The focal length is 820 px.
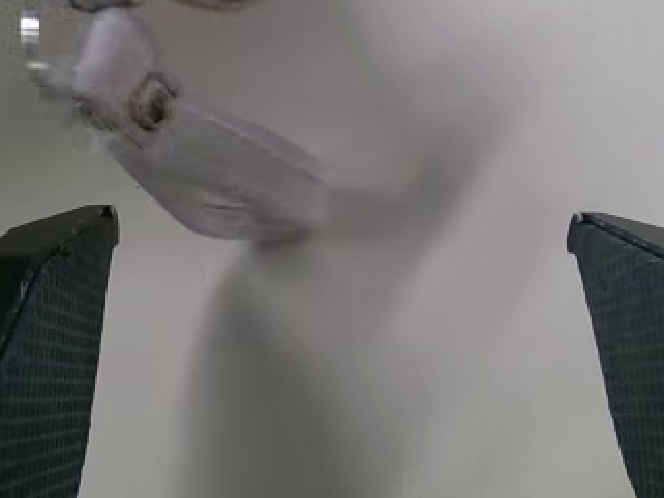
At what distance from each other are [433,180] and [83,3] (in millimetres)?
73

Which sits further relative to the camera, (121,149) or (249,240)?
(249,240)

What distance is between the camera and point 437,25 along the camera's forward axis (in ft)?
0.483

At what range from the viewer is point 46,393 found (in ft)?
0.235

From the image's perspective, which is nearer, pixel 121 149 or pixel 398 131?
pixel 121 149

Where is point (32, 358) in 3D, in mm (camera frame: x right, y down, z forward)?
(-25, 9, 68)

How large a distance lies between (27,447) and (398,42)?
10.1 cm

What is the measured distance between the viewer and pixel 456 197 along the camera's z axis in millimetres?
133

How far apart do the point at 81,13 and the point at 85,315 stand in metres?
0.031

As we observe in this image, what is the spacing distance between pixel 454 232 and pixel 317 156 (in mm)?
25

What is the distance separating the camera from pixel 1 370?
62 mm

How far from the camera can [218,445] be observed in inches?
4.47

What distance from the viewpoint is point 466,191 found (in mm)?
134

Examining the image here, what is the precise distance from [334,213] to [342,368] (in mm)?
25

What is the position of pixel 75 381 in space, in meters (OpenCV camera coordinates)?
(-0.025, 0.013, 0.081)

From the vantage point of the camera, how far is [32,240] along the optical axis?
0.079 meters

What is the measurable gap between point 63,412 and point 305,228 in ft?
0.188

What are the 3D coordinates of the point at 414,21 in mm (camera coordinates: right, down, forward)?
(15, -41, 147)

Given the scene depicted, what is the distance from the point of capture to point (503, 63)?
5.73 inches

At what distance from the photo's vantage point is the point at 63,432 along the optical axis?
76 millimetres
